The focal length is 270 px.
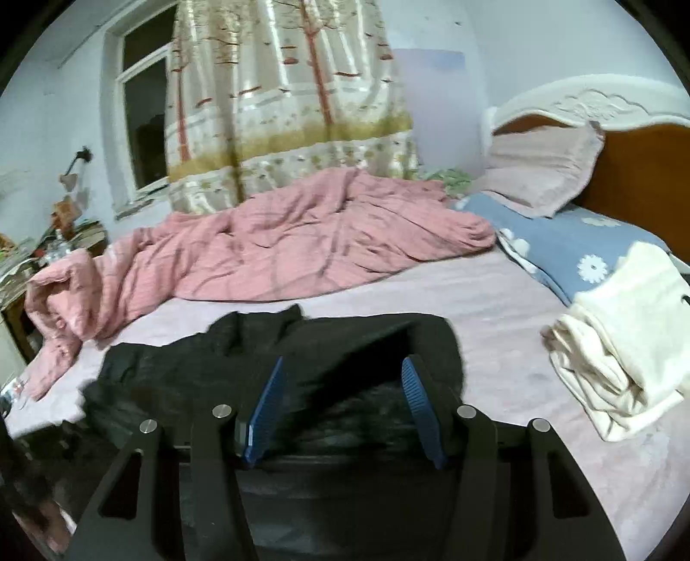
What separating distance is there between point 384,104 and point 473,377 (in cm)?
115.7

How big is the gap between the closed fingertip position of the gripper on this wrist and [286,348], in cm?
20.9

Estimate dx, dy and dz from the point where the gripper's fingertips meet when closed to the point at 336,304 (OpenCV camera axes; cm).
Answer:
(-1.5, -1.3, 34.8)

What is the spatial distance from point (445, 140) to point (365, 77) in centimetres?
49.7

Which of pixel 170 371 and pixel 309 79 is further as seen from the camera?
pixel 309 79

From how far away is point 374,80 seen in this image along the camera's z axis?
35.52 inches

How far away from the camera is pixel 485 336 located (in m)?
0.333

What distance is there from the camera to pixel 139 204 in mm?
1178

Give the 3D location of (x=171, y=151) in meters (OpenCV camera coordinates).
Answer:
(-0.836, -0.675, 0.953)

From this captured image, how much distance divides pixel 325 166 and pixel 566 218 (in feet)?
3.079

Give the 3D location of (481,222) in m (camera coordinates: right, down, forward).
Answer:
(0.313, -0.155, 0.533)

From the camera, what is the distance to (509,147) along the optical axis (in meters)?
0.779

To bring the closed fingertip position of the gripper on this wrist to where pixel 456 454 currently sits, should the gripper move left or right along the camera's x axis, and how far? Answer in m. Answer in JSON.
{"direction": "right", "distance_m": 0.031}

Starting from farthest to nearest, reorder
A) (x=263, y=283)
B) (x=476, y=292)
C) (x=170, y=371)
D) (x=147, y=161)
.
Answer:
(x=147, y=161) > (x=263, y=283) > (x=476, y=292) > (x=170, y=371)

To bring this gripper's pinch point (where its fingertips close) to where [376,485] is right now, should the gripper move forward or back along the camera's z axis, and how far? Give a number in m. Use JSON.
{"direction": "forward", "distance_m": 0.040}

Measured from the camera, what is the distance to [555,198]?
489 millimetres

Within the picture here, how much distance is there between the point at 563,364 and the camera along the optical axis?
229 mm

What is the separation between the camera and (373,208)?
0.600m

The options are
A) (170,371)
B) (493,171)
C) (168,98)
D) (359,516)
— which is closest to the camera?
(359,516)

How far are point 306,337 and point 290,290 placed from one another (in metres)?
0.205

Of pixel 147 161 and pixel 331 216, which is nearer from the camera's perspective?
pixel 331 216

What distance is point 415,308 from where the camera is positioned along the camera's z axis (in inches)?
16.82

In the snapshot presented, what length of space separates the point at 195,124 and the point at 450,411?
4.387 ft

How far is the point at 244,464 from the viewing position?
0.198 feet

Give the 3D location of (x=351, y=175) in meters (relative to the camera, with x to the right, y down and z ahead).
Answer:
(0.023, -0.354, 0.763)

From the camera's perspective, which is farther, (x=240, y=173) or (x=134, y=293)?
(x=240, y=173)

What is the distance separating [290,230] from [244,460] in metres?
0.634
